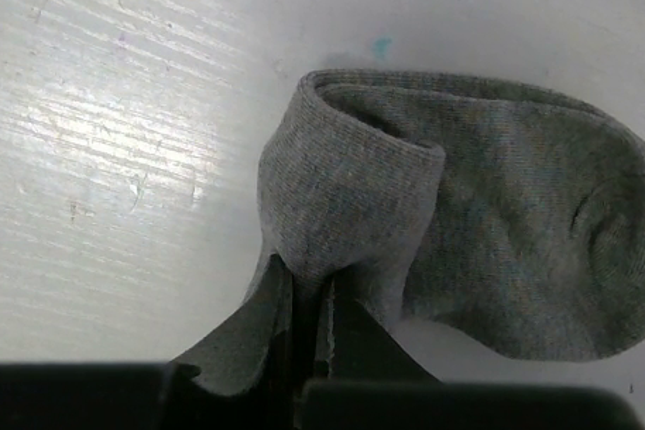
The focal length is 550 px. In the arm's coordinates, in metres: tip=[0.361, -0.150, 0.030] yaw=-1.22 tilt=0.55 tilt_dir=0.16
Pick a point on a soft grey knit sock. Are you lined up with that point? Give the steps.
Soft grey knit sock: at (487, 207)
Going straight down, the gripper lands at: (312, 237)
Error right in the image ≈ 0.049 m
Error up in the image ≈ 0.014 m
Image right, in the arm's axes = (cos(yaw), sin(yaw)) = (cos(-1.22), sin(-1.22)) = (0.344, -0.939)
Image up, in the arm's axes = (-sin(yaw), cos(yaw)) = (0.939, 0.344)
Move = error right × image right + error up × image up = 0.049 × (0.344, -0.939) + 0.014 × (0.939, 0.344) = (0.030, -0.041) m
Target = tip + move = (0.361, -0.150) + (0.030, -0.041) = (0.391, -0.191) m
Distance to move = √(0.030² + (-0.041)²) = 0.051 m
Lined up (within 0.02 m)? 0.051 ≥ 0.02, so no
